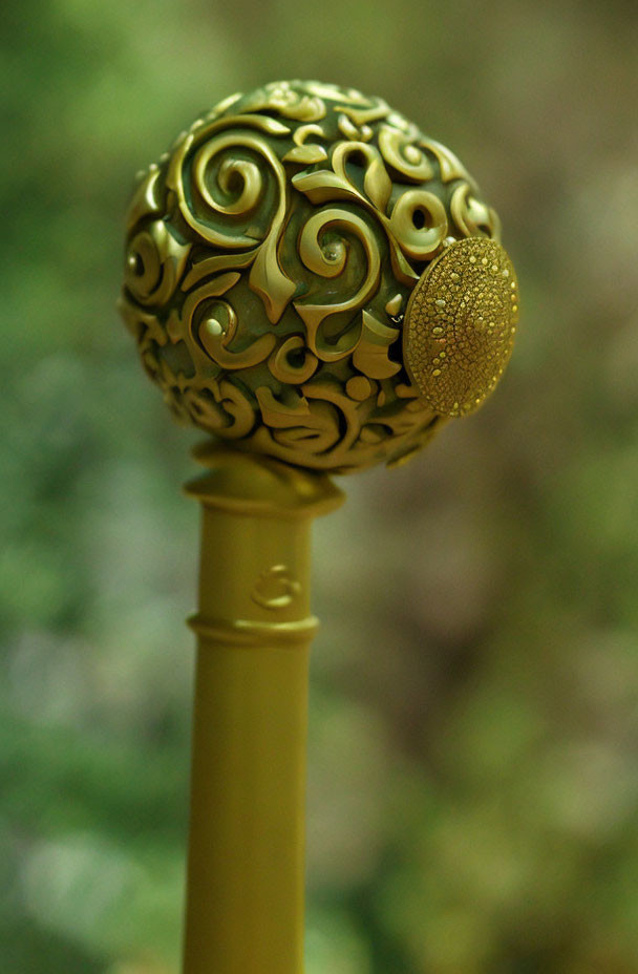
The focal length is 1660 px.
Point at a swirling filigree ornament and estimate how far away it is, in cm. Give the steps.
Location: (315, 279)
Edge pixels: (157, 163), (482, 399)
Size in the image = √((482 - 157)² + (399 - 163)²) = 402 px
True size ≈ 7.4 cm
Depth = focal length · true size / size in the image = 1660 · 7.4 / 402 = 30.6 cm
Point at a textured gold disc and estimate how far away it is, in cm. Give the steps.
Location: (462, 325)
Edge pixels: (443, 414), (481, 237)
Size in the image = √((481 - 443)² + (414 - 237)²) = 181 px
True size ≈ 3.3 cm
Depth = focal length · true size / size in the image = 1660 · 3.3 / 181 = 30.3 cm
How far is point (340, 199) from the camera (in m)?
0.302
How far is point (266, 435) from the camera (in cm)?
31.4
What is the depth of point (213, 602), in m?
0.325
